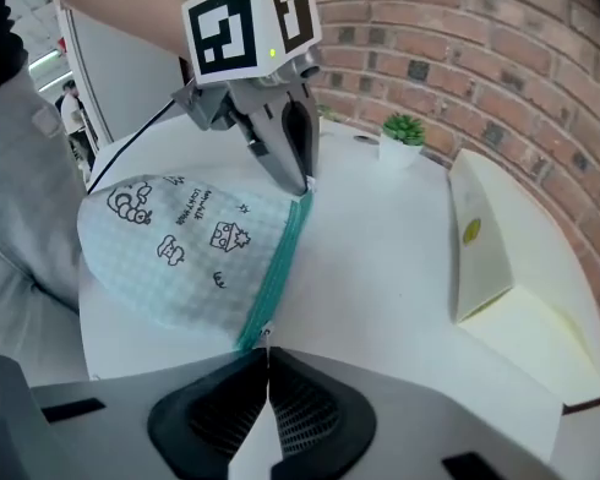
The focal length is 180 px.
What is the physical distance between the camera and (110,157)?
32.9 cm

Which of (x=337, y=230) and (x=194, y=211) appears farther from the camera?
(x=337, y=230)

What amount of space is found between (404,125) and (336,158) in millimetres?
117

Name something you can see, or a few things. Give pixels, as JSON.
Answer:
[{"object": "teal zipper band", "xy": [278, 266]}]

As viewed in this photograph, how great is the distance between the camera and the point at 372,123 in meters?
0.42

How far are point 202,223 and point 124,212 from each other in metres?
0.06

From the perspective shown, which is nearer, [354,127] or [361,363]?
[361,363]

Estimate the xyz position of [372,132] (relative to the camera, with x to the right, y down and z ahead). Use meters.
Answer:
(0.190, -0.272, 0.437)

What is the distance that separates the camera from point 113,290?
88 mm

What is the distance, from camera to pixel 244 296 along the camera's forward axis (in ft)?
0.38

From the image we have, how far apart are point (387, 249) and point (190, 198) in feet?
0.59

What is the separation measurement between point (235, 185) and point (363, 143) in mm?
292

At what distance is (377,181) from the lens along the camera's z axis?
0.26 m

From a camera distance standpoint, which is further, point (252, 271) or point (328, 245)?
point (328, 245)

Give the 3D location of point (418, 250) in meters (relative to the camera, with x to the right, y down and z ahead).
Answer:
(0.118, 0.008, 0.172)

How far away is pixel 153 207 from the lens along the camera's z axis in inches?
4.36

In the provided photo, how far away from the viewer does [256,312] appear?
0.12m

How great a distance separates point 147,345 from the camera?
8.8 cm
